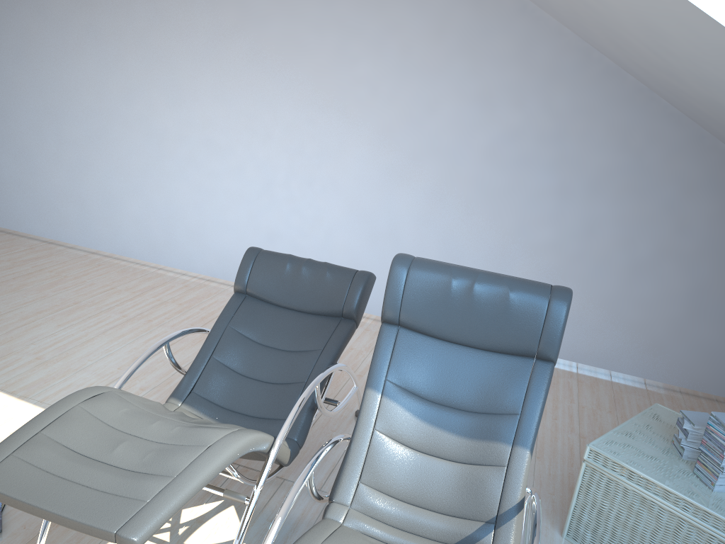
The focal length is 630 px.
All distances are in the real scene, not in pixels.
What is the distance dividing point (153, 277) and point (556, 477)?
379cm

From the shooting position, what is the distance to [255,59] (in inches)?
198

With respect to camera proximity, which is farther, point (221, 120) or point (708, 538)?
point (221, 120)

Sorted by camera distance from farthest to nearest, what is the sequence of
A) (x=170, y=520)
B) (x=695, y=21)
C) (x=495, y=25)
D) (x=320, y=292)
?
1. (x=495, y=25)
2. (x=320, y=292)
3. (x=170, y=520)
4. (x=695, y=21)

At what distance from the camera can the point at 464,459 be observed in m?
2.38

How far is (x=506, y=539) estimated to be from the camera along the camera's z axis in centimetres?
221

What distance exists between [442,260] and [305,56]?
192 cm

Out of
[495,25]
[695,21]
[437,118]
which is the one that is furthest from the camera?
[437,118]

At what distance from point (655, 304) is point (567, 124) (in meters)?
1.47

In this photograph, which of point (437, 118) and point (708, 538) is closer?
point (708, 538)

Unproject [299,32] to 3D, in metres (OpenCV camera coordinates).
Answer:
(-0.49, -1.85, 4.87)

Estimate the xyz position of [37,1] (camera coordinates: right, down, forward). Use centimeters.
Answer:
(-284, -237, 550)

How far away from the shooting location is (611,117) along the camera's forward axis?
14.3 feet

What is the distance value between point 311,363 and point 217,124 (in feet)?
9.65

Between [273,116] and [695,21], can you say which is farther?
[273,116]

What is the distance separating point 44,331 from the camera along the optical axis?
4.32 m

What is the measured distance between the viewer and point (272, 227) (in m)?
5.37

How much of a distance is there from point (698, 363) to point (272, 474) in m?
3.46

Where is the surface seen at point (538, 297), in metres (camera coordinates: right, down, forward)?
(0.69, 0.10, 2.45)

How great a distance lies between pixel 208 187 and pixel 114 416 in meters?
3.48

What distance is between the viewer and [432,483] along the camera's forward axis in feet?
7.77

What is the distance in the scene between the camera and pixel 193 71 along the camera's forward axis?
5.22 metres

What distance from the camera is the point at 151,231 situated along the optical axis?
5750 millimetres
